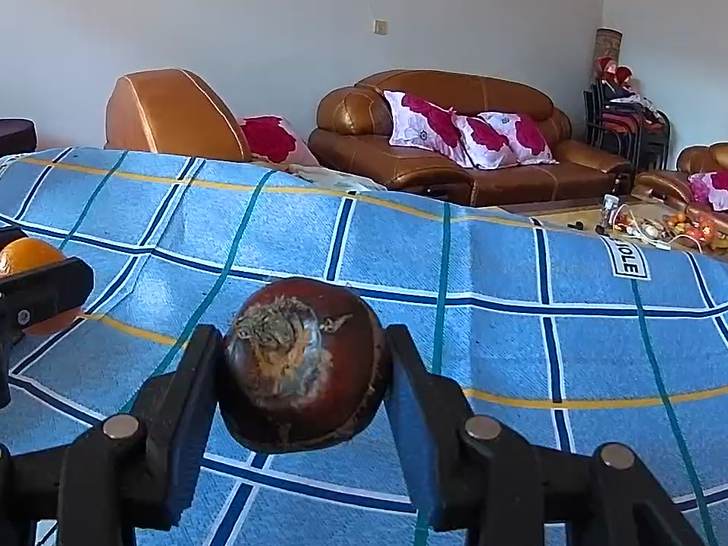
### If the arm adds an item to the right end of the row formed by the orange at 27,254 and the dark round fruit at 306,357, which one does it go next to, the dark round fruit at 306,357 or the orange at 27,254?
The dark round fruit

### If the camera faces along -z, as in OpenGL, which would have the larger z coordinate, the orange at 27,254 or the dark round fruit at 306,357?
The dark round fruit

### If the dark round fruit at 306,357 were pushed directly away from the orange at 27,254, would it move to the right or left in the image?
Right

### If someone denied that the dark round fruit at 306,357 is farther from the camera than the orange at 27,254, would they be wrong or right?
Right

